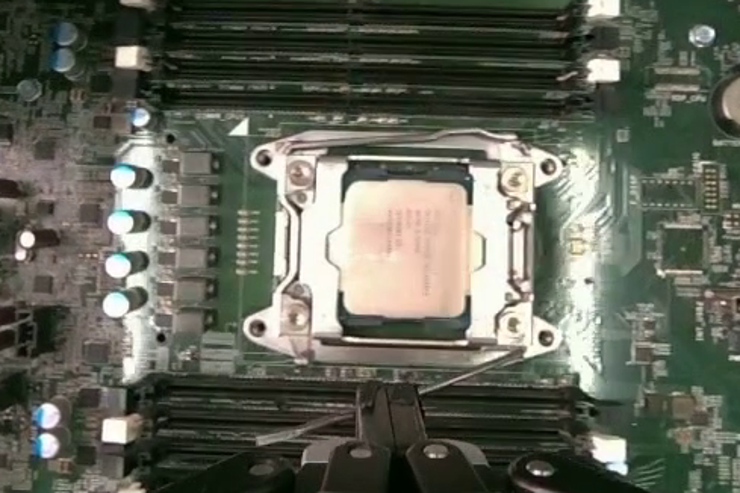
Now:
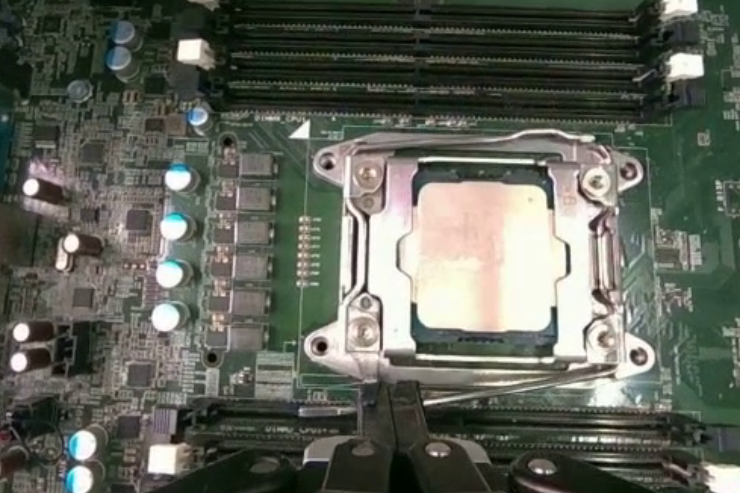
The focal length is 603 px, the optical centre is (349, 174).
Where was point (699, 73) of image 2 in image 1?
[615, 78]
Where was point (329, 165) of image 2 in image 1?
[266, 161]
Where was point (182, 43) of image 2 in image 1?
[119, 49]
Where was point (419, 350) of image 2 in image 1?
[346, 332]
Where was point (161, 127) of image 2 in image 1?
[108, 125]
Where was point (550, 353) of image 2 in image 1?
[463, 336]
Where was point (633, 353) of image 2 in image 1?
[541, 334]
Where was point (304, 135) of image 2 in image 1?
[243, 132]
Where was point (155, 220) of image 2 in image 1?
[105, 213]
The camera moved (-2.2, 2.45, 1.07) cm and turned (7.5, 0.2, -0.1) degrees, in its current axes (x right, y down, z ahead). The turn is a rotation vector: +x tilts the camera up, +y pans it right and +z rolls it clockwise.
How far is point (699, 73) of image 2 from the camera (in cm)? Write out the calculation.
Match in image 1: (615, 78)
Lens distortion: small
Corrected for the turn = (615, 78) rotated by (-7.5, -0.2, 0.1) degrees = (609, 158)
Disparity in x = 609 − 699 = -90 px
Pixels from centre = 609 − 349 = 260 px
Depth = (focal length × move right − pixels from centre × move ahead) ÷ disparity = (603 × (-2.2) − 260 × 1.07) ÷ (-90) = (-1326.6 − 278.2) ÷ (-90) = -1604.8 ÷ (-90) = 17.8 cm
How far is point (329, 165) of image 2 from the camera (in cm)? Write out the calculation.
Match in image 1: (266, 161)
Lens distortion: small
Corrected for the turn = (266, 161) rotated by (-7.5, -0.2, 0.1) degrees = (263, 240)
Disparity in y = 240 − 165 = 75 px
Pixels from centre = 240 − 174 = 66 px
Depth = (focal length × move down − pixels from centre × move ahead) ÷ disparity = (603 × 2.45 − 66 × 1.07) ÷ 75 = (1477.35 − 70.62) ÷ 75 = 1406.73 ÷ 75 = 18.8 cm
